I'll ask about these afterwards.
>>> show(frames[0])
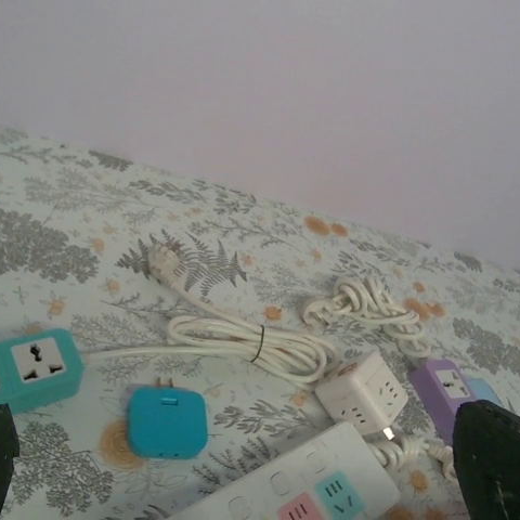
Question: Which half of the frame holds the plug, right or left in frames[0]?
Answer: right

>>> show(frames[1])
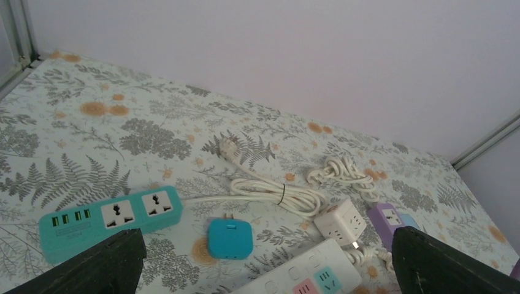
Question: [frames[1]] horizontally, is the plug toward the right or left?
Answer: right

